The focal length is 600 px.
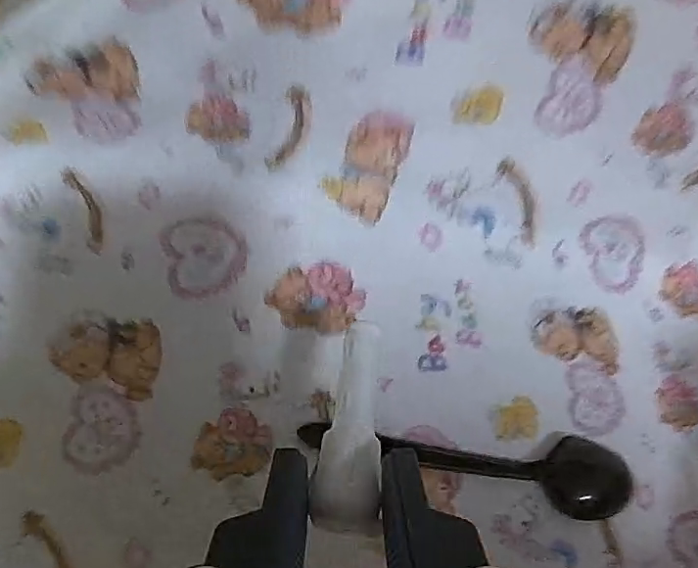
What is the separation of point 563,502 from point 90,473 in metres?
0.15

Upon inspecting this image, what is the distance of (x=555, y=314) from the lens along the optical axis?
22.1cm

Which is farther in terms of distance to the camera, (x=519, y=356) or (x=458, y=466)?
(x=519, y=356)

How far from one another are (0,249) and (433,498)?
174mm

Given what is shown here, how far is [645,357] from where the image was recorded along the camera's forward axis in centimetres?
21.7

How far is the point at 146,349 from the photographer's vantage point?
18.5 centimetres

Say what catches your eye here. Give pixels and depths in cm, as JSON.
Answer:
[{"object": "black plastic spoon", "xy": [578, 491], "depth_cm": 17.8}, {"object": "bear-print cloth", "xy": [538, 48], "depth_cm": 18.6}]

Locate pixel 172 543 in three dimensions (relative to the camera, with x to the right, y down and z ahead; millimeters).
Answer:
(-49, 72, 153)

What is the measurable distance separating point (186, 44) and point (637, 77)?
0.15 m

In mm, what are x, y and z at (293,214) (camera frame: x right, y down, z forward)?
(-21, -26, 224)

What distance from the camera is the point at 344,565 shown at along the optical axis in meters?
0.16

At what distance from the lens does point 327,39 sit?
17.6cm

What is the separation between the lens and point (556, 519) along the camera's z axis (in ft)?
0.57

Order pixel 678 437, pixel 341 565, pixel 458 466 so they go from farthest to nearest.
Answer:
pixel 678 437, pixel 458 466, pixel 341 565

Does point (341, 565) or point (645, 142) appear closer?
point (341, 565)

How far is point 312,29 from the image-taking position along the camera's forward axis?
6.78 inches

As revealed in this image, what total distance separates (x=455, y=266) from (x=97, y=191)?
0.458 ft

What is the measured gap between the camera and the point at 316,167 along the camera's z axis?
0.724 feet
